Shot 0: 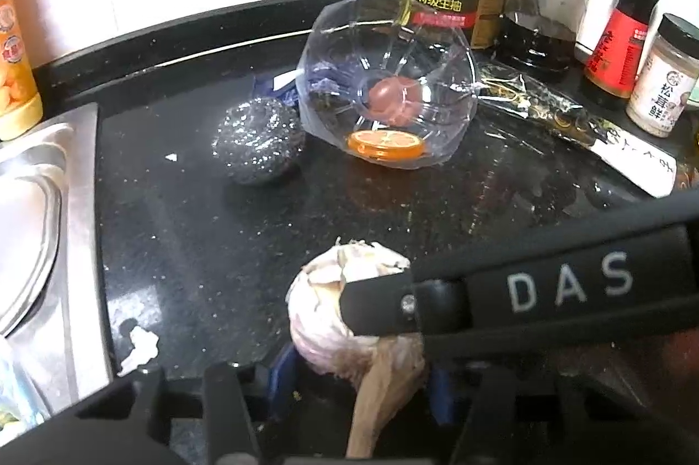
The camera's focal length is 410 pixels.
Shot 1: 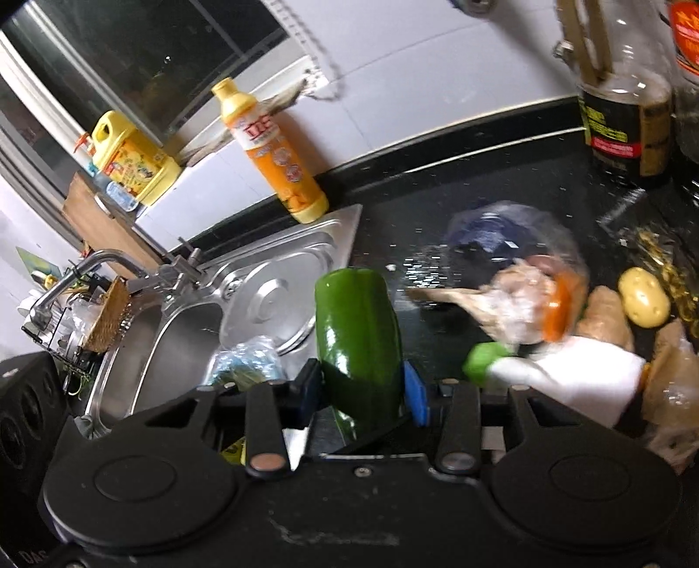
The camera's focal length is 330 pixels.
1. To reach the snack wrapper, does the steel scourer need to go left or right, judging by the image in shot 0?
right
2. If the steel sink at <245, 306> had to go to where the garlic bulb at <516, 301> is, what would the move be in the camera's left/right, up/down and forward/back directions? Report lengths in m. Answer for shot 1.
right by 0.273 m; up by 0.020 m; back by 0.295 m
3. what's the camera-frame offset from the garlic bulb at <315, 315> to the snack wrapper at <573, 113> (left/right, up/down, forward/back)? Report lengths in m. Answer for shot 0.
right by 0.181 m; up by 0.125 m; forward by 0.133 m
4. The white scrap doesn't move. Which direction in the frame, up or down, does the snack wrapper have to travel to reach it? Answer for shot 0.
down
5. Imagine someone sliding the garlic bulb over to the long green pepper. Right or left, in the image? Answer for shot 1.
left
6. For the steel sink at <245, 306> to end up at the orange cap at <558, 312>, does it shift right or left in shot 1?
right
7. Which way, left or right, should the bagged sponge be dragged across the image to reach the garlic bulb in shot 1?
right
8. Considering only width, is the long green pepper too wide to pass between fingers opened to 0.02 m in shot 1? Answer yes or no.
yes
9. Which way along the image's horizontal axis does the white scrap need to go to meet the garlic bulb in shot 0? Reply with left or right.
right
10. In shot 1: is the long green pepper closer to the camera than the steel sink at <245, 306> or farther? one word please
closer
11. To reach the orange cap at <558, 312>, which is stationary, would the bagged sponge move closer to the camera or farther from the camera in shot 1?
closer
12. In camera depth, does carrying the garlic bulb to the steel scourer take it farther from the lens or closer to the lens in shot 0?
farther
